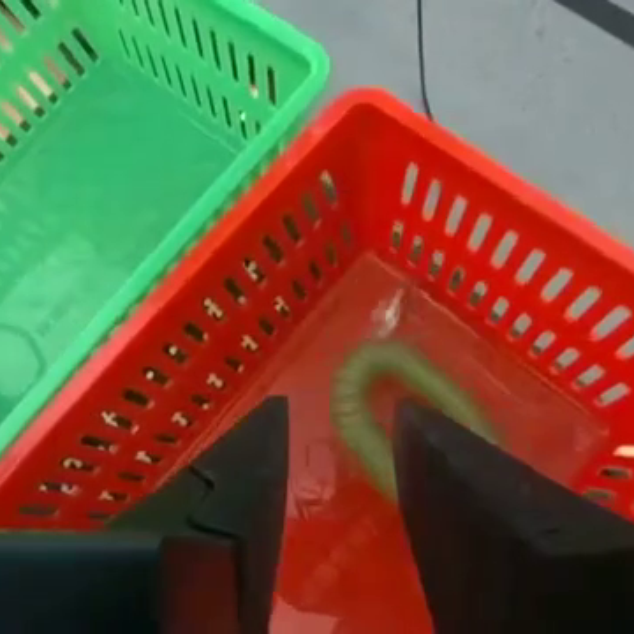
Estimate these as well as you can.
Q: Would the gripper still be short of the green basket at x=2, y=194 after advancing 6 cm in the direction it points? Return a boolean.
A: True
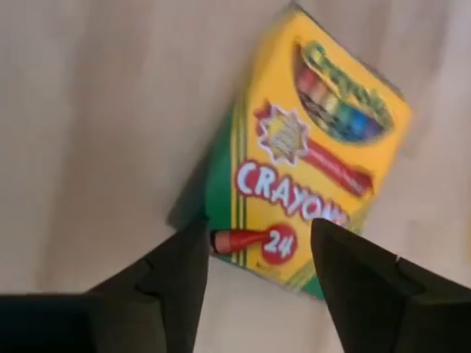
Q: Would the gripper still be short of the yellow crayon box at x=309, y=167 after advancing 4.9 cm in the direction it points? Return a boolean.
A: False
